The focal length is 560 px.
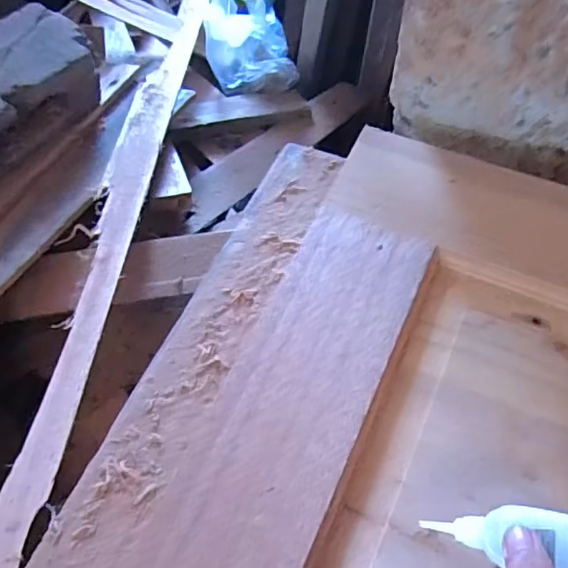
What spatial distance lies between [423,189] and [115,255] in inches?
12.12

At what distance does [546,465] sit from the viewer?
373mm

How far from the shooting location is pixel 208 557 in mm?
348

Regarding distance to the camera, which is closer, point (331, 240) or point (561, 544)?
point (561, 544)

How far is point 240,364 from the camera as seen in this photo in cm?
40.8

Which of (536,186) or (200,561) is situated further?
(536,186)

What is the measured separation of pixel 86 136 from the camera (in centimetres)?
69.4

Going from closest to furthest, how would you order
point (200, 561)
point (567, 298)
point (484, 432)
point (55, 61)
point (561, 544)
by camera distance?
point (561, 544) < point (200, 561) < point (484, 432) < point (567, 298) < point (55, 61)

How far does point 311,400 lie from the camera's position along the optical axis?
0.39m

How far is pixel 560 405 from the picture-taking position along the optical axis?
1.290 ft

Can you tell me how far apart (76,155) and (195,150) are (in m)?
0.18

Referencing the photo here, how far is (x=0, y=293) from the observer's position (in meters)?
0.56

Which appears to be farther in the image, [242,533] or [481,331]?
[481,331]

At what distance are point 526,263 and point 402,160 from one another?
138 millimetres

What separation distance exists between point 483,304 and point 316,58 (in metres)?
0.68

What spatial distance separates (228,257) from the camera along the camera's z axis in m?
0.50

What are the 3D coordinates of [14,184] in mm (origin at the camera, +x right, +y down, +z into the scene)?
(-303, -112, 628)

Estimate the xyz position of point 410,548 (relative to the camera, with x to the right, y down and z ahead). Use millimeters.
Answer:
(80, 166, 354)

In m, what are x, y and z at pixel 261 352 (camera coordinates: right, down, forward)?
(-0.017, 0.050, 0.414)

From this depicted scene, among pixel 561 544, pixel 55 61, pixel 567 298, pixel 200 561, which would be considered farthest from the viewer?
pixel 55 61

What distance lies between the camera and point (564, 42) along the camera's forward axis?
43.4 centimetres

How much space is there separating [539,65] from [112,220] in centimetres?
43.5

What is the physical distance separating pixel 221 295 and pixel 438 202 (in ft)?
0.66
